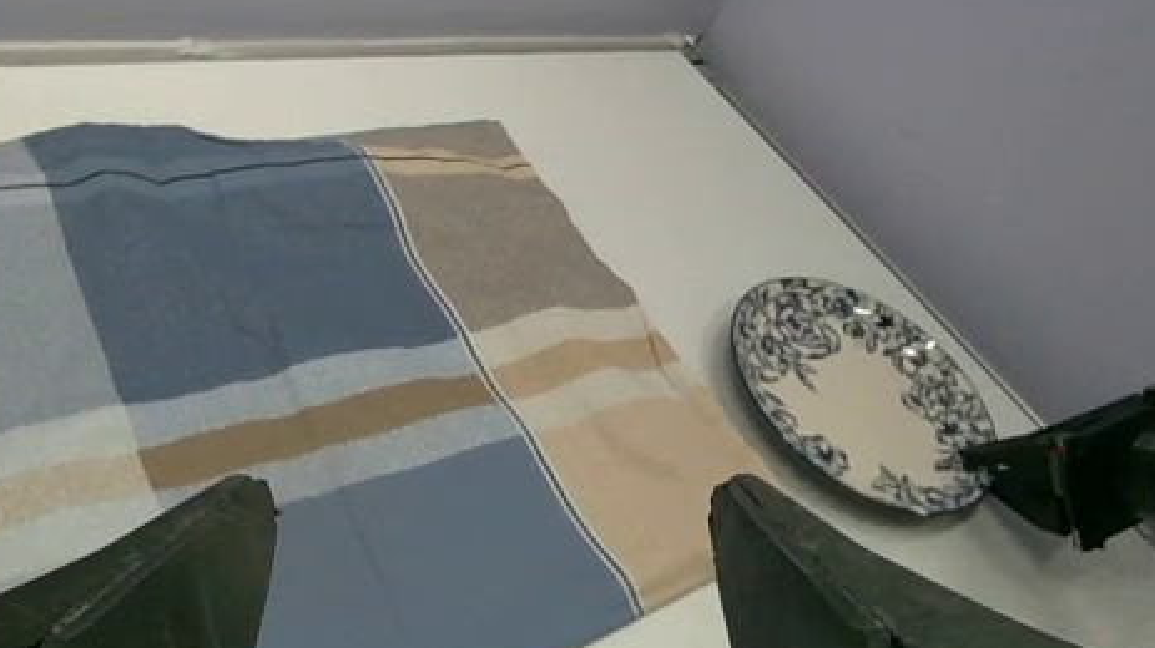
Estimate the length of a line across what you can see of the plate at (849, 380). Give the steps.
True span ≈ 21.5 cm
Opposite edges: (740, 301), (986, 485)
Span in the image = √((986 − 740)² + (485 − 301)²) = 307 px
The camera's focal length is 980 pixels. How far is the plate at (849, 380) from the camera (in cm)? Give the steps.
Distance = focal length × true span ÷ span in the image = 980 × 21.5 ÷ 307 = 68.6 cm
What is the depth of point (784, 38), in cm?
97.2
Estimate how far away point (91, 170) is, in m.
0.58
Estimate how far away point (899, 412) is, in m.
0.72
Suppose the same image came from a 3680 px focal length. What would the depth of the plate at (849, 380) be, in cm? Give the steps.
Distance = focal length × true span ÷ span in the image = 3680 × 21.5 ÷ 307 = 257.7 cm
